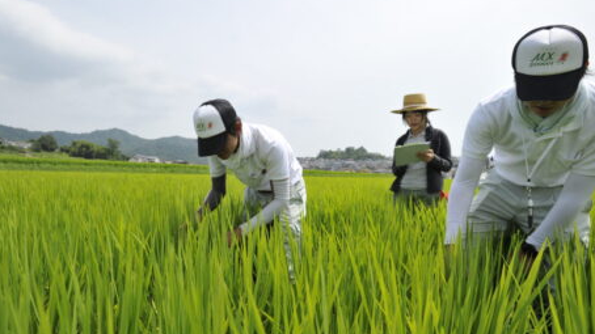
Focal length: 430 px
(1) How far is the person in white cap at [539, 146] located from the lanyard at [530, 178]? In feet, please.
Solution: 0.5
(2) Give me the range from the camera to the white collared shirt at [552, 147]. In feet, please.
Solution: 4.7
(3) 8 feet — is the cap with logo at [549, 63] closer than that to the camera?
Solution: yes
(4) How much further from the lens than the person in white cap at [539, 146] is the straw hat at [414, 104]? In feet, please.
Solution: 4.8
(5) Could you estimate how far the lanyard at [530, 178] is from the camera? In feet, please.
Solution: 5.1
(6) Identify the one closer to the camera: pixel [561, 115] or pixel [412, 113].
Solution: pixel [561, 115]
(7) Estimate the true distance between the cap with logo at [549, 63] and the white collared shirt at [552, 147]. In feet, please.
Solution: 1.2
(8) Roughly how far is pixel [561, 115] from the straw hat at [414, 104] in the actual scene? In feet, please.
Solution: 5.3
